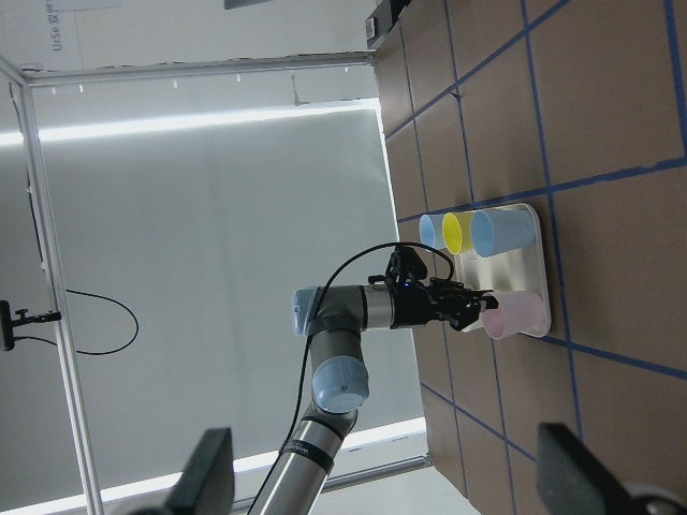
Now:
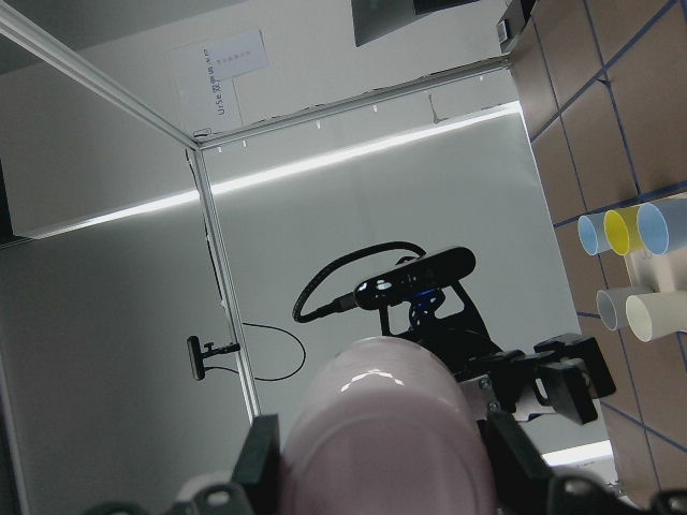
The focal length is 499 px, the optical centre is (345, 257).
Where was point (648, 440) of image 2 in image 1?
[457, 417]
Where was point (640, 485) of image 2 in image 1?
[446, 457]
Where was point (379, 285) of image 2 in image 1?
moved
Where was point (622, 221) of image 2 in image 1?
[457, 223]
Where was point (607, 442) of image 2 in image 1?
[422, 418]
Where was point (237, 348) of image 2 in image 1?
[57, 317]
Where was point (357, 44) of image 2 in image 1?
[226, 7]
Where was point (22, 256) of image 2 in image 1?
out of view
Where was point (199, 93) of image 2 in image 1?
[32, 22]
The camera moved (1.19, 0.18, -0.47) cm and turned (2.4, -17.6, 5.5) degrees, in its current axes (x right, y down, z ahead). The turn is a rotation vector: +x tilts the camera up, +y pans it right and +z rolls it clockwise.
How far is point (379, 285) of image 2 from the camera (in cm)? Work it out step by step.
In image 1: it moved, so can't triangulate
Depth ≈ 33.7 cm
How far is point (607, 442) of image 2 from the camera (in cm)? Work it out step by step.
In image 1: (422, 418)
Lens distortion: small
Corrected for the turn = (422, 418) rotated by (-2.4, 17.6, -5.5) degrees = (614, 443)
Shift in x = 614 − 607 = 7 px, too small to triangulate
Depth ≈ 133.0 cm
